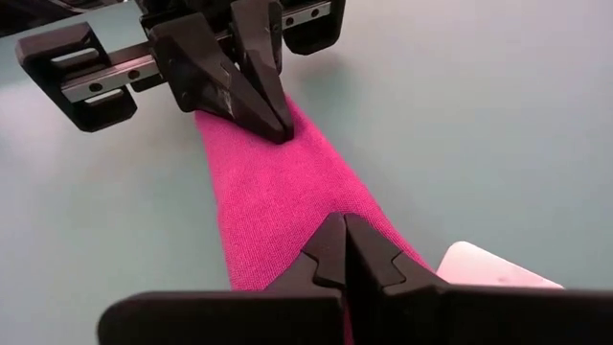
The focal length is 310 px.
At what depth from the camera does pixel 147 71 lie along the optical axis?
0.167 meters

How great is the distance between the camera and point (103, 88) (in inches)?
6.40

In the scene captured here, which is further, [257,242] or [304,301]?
[257,242]

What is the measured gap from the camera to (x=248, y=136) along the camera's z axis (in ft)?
0.514

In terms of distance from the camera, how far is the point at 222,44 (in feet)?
0.540

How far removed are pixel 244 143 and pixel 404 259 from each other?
10.5cm

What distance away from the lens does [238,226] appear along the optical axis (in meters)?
0.125

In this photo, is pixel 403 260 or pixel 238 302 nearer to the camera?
pixel 238 302

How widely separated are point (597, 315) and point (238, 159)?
0.134 meters

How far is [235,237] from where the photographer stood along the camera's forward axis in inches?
4.81

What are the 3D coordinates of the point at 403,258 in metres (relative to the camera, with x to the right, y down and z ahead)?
(0.022, 0.019, 0.071)

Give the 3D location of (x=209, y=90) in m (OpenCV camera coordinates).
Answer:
(-0.050, -0.042, 0.154)

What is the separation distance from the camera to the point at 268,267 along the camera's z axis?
111 millimetres

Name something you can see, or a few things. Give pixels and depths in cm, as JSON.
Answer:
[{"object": "cloth", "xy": [278, 200], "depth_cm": 12.7}]

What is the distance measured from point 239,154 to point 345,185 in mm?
56

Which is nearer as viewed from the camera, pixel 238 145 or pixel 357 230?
pixel 357 230

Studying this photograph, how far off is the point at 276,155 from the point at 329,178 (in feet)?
0.098

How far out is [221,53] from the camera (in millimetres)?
151
